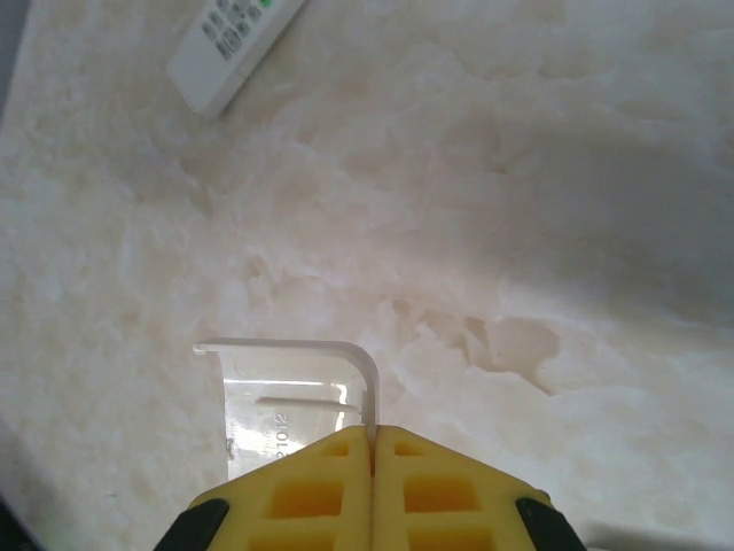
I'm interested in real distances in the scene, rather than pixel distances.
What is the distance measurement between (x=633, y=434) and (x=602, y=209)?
0.09 metres

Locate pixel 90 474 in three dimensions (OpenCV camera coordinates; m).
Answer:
(-0.199, 0.139, 0.320)

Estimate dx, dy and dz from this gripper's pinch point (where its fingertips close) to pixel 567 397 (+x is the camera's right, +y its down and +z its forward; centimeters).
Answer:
(7.8, 1.1, 8.4)

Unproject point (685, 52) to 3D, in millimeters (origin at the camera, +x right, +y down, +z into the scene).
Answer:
(119, -85, 167)

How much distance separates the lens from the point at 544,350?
182 millimetres

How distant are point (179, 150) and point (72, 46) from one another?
0.18 meters

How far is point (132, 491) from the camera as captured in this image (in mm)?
296

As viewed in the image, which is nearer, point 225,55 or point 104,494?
point 225,55

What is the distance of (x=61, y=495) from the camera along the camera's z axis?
1.096 ft

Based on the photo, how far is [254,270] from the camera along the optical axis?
0.854ft

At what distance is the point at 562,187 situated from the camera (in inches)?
7.24

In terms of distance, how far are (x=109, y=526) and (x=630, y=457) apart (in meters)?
0.32

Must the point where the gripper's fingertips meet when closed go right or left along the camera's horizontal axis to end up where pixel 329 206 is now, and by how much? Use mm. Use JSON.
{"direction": "left", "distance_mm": 20}

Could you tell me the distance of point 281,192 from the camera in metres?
0.26

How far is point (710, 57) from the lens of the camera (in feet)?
0.54

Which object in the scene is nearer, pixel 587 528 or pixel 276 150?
pixel 587 528

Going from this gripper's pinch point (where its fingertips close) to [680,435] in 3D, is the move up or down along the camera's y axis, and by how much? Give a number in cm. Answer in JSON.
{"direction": "down", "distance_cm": 2.0}

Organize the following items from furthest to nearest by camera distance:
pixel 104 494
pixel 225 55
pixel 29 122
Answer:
1. pixel 29 122
2. pixel 104 494
3. pixel 225 55

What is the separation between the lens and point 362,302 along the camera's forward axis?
0.737ft

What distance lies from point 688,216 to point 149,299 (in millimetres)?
301

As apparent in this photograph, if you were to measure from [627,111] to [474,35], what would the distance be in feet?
0.26

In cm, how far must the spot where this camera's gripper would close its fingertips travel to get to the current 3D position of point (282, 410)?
3.0

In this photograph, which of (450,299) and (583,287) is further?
(450,299)

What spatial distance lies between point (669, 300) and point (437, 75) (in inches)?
5.51

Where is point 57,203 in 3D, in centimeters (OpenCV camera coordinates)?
(-25.6, -6.4, 37.0)

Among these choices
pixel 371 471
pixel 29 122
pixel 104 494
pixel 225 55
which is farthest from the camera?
pixel 29 122

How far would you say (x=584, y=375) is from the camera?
175 millimetres
